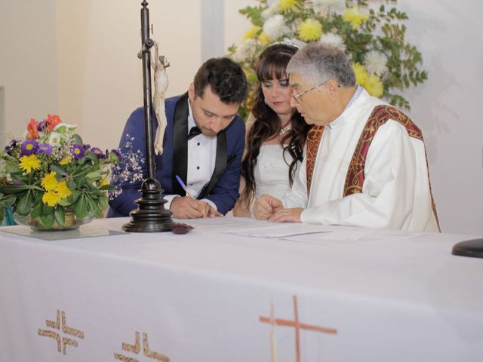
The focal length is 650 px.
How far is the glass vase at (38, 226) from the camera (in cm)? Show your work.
Edge pixels: (15, 222), (92, 219)
Physical span ≈ 31.6 cm
Apparent span = sqrt((92 - 15)^2 + (222 - 219)^2) = 77 px
Distance from the camera = focal length * physical span / apparent span = 650 * 31.6 / 77 = 266.8 cm
